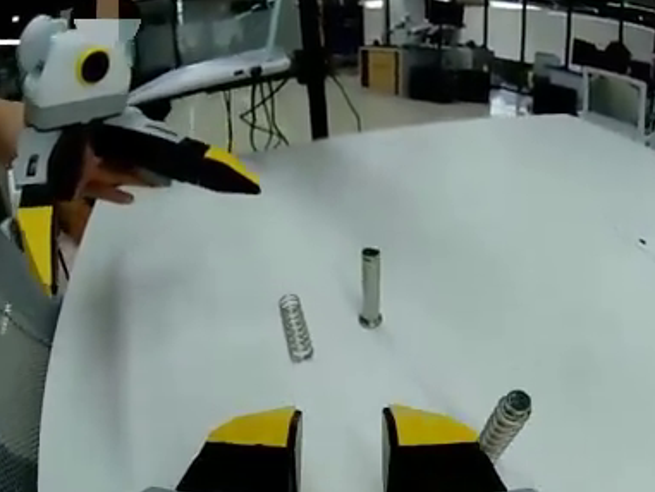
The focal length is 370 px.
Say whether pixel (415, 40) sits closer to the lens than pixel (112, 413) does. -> No
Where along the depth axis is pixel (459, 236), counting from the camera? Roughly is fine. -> Around 13 inches
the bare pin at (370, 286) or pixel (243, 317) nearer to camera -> The bare pin at (370, 286)
